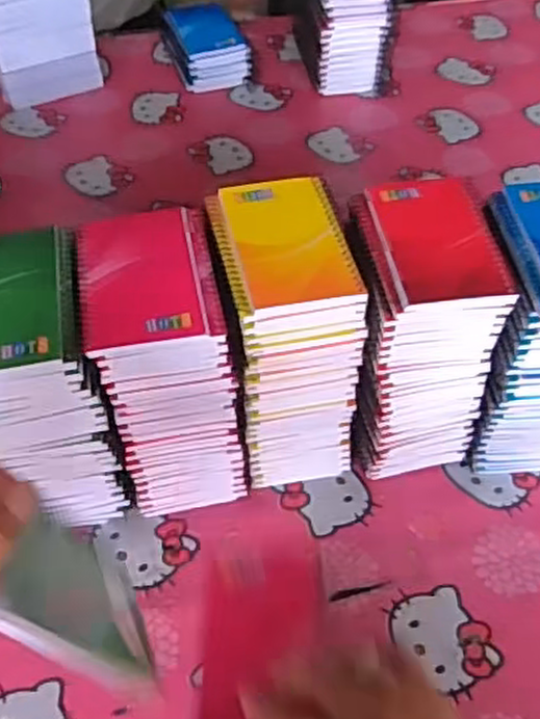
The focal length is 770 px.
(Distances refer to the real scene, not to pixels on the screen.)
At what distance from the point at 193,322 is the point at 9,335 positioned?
0.391 feet

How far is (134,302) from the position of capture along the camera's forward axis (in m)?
0.528

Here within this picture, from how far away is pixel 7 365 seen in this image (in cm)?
50.3

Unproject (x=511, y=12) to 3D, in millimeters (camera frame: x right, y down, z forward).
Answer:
(410, -590, 1282)

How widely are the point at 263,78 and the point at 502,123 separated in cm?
35.8

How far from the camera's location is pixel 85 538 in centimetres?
67.3

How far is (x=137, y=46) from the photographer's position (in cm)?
118.6

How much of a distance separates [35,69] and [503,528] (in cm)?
85.0

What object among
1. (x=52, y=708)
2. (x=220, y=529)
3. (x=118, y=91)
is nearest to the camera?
(x=52, y=708)

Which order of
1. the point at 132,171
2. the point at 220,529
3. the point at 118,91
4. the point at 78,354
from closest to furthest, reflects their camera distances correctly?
the point at 78,354 → the point at 220,529 → the point at 132,171 → the point at 118,91

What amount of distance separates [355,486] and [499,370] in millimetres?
177

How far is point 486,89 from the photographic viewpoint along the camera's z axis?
1133 millimetres

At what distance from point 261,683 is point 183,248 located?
296 mm

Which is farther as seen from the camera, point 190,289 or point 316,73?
point 316,73

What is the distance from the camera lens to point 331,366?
1.968 ft

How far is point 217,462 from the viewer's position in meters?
0.648

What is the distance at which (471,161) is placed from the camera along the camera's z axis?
40.05 inches

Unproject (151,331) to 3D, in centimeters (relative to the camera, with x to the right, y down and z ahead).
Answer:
(-7.8, -1.9, 51.3)

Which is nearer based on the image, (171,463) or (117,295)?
(117,295)

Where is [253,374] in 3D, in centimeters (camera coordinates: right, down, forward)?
(-1.3, 1.1, 58.2)

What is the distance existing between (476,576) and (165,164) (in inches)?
25.18

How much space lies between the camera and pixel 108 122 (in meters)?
1.068

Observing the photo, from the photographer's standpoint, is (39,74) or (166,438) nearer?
(166,438)
